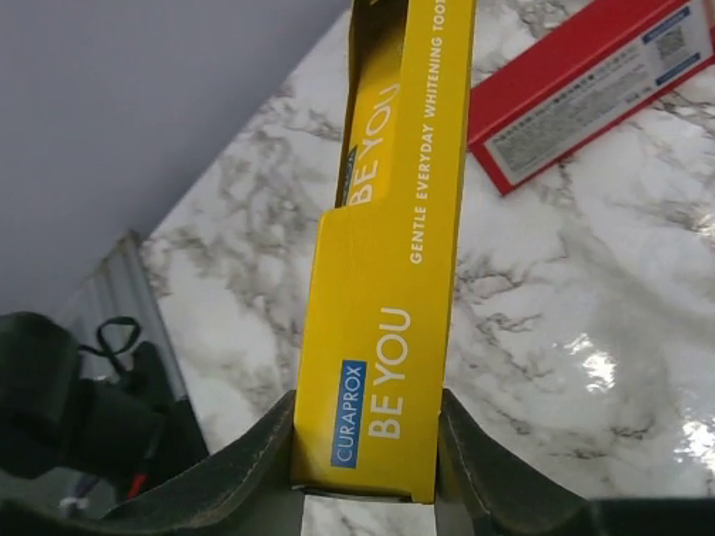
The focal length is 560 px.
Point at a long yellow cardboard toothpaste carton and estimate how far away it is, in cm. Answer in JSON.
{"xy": [383, 265], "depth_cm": 12.5}
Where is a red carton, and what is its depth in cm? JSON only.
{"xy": [641, 38], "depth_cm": 27.2}
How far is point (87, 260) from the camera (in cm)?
60.7
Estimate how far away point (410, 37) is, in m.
0.139
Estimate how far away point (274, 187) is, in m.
0.487
